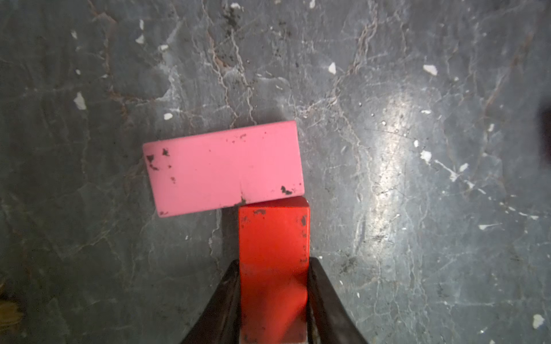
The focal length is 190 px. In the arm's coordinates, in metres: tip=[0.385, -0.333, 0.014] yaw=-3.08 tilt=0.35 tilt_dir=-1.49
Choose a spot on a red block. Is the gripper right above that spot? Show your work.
Red block: pixel (273, 238)
Spot straight below the gripper: (275, 273)
Offset right in the image ≈ 0.000 m
Offset up in the image ≈ 0.027 m
Image right, in the arm's axes = (cos(yaw), sin(yaw)) = (cos(-3.08), sin(-3.08)) = (-0.998, -0.062)
Image up, in the arm's axes = (-sin(yaw), cos(yaw)) = (0.062, -0.998)
Move = offset right × image right + offset up × image up = 0.000 × (-0.998, -0.062) + 0.027 × (0.062, -0.998) = (0.002, -0.027) m
Target = tip + move = (0.385, -0.333) + (0.002, -0.027) = (0.387, -0.360) m
Distance to move = √(0.002² + (-0.027)²) = 0.027 m
Lined up (within 0.02 m)? 0.027 ≥ 0.02, so no
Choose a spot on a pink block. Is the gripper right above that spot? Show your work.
Pink block: pixel (223, 168)
Spot straight below the gripper: (275, 273)
Offset right in the image ≈ -0.019 m
Offset up in the image ≈ 0.051 m
Image right, in the arm's axes = (cos(yaw), sin(yaw)) = (cos(-3.08), sin(-3.08)) = (-0.998, -0.062)
Image up, in the arm's axes = (-sin(yaw), cos(yaw)) = (0.062, -0.998)
Move = offset right × image right + offset up × image up = -0.019 × (-0.998, -0.062) + 0.051 × (0.062, -0.998) = (0.022, -0.050) m
Target = tip + move = (0.385, -0.333) + (0.022, -0.050) = (0.407, -0.383) m
Distance to move = √(0.022² + (-0.050)²) = 0.055 m
Lined up (within 0.02 m)? 0.055 ≥ 0.02, so no
